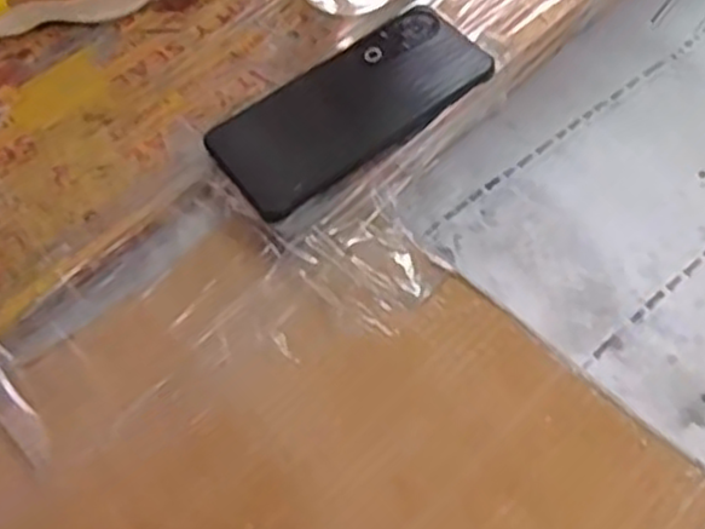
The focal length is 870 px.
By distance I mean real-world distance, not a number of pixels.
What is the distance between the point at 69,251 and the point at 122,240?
0.030 meters

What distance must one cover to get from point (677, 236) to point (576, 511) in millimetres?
187

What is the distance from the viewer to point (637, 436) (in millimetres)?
399

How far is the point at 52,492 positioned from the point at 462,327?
212 mm

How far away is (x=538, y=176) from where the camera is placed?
1.780ft

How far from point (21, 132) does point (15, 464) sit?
22.0cm

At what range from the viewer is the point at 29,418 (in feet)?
1.537

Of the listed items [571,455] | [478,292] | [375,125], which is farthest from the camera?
[375,125]

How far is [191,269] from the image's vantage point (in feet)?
1.638

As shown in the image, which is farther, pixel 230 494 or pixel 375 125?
pixel 375 125

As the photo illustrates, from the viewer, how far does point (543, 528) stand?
388 mm

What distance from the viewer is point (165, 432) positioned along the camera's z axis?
459 millimetres

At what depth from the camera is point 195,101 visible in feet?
1.870

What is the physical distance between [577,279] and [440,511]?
0.536 ft

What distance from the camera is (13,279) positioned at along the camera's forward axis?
0.519m

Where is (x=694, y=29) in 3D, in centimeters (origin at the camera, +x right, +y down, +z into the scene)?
(24.7, -16.9, 58.5)

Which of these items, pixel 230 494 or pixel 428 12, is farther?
pixel 428 12

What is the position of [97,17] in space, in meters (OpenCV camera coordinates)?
(-0.176, -0.174, 0.619)

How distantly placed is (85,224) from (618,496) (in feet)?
1.087

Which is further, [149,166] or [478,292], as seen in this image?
[149,166]

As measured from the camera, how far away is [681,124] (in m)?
0.544

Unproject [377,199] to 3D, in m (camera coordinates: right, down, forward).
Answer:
(0.016, -0.038, 0.504)

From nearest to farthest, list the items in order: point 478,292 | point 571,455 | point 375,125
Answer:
point 571,455, point 478,292, point 375,125
